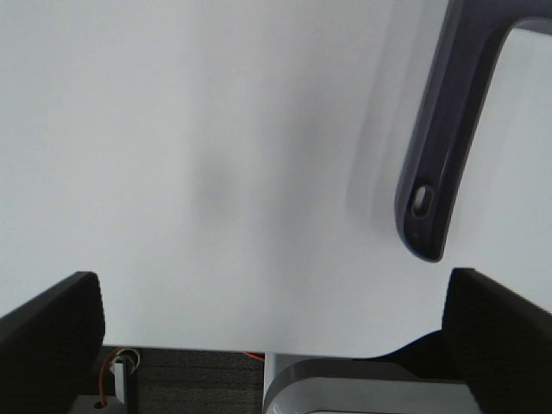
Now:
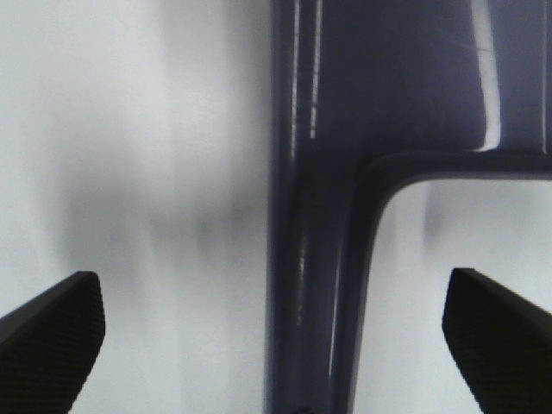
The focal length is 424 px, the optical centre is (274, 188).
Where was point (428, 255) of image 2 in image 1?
[527, 84]
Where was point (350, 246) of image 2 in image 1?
[484, 67]
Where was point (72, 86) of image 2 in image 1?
out of view
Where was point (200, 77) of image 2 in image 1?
out of view
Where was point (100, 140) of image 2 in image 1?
out of view
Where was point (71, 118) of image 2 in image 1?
out of view
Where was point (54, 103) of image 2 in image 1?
out of view
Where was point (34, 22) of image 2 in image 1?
out of view
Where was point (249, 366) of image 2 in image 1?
[400, 143]
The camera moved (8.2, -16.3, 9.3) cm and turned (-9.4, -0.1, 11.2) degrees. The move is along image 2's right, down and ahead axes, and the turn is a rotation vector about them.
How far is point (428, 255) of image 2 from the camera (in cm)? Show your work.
In image 1: (527, 84)
Lens distortion: small
Corrected for the turn = (527, 84) rotated by (9.4, 0.1, -11.2) degrees = (511, -45)
Parallax in y = -45 - 255 = -300 px
Pixels from centre = -45 - 188 = -233 px
Depth = (focal length × move down - pixels from centre × move ahead) / parallax = (424 × (-16.3) - (-233) × 9.3) / (-300) = (-6911.2 - (-2166.9)) / (-300) = -4744.3 / (-300) = 15.8 cm
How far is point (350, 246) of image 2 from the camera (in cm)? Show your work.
In image 1: (484, 67)
Lens distortion: small
Corrected for the turn = (484, 67) rotated by (9.4, 0.1, -11.2) degrees = (464, -55)
Parallax in y = -55 - 246 = -301 px
Pixels from centre = -55 - 188 = -243 px
Depth = (focal length × move down - pixels from centre × move ahead) / parallax = (424 × (-16.3) - (-243) × 9.3) / (-301) = (-6911.2 - (-2259.9)) / (-301) = -4651.3 / (-301) = 15.5 cm
